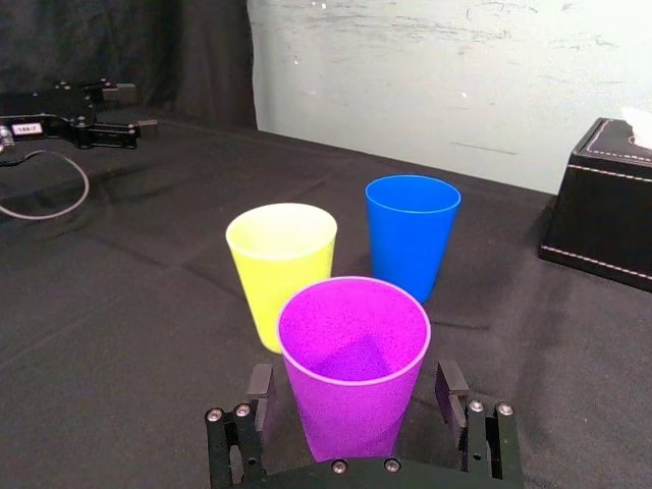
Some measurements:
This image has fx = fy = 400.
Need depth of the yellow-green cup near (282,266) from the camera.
around 20.9 cm
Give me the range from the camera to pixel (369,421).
around 15.4 cm
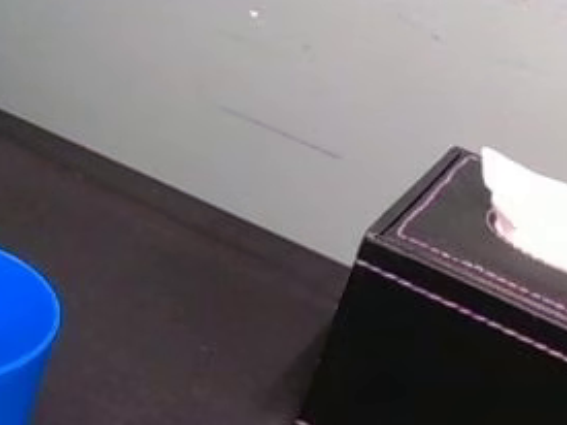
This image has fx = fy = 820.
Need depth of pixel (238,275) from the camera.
around 40.9 cm
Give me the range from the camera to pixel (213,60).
around 72.9 cm
